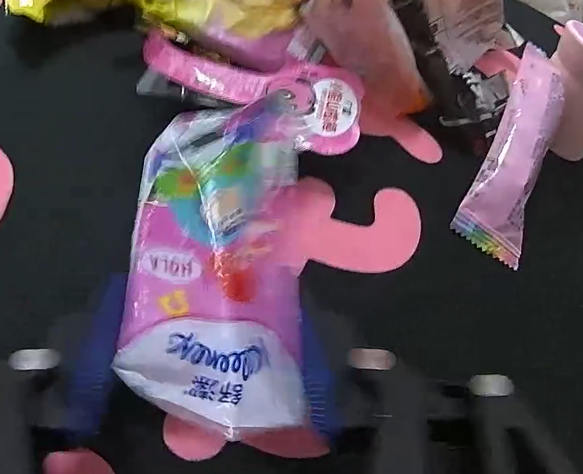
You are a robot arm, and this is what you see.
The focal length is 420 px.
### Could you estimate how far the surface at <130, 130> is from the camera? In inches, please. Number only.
6.3

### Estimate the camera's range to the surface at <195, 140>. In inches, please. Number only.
5.4

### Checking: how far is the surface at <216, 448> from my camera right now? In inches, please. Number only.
4.1

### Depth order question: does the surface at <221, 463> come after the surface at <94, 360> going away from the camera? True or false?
True.

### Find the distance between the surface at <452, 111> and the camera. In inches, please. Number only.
7.2

